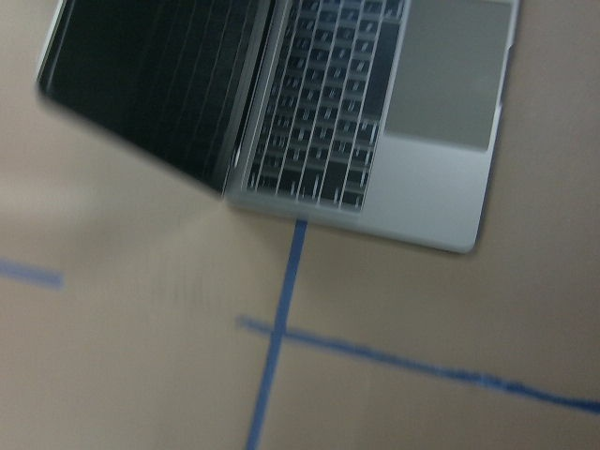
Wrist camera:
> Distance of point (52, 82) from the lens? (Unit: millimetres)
In this image, the depth of point (52, 82) is roughly 225 mm.
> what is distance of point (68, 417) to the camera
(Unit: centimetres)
Looking through the camera, point (68, 417) is about 38.1 cm away.
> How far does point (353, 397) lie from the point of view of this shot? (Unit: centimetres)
The estimated depth of point (353, 397) from the camera is 35.0 cm.
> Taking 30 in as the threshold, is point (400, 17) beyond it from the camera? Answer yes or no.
No.
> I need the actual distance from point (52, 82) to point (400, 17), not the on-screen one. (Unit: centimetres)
From point (52, 82) to point (400, 17) it is 29.5 cm.
